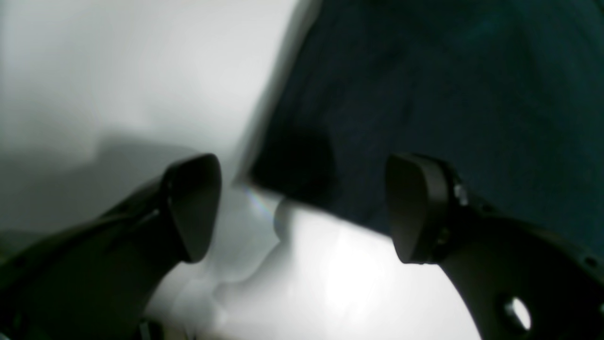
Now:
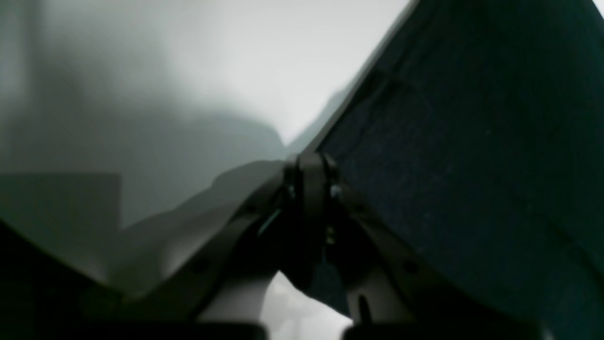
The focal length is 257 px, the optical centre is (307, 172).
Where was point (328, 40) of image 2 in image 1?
out of view
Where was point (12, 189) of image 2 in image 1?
out of view
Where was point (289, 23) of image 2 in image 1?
out of view
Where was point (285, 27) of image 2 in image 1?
out of view
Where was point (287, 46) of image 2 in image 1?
out of view
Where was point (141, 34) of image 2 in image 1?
out of view
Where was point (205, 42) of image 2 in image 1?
out of view
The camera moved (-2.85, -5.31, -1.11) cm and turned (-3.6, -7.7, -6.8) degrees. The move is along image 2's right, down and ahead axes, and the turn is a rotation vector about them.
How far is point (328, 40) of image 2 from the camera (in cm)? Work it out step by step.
Same point in image 1: out of view, so can't triangulate
Depth ≈ 14.2 cm
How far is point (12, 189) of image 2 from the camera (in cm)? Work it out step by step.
Same point in image 1: out of view, so can't triangulate
Depth ≈ 11.4 cm
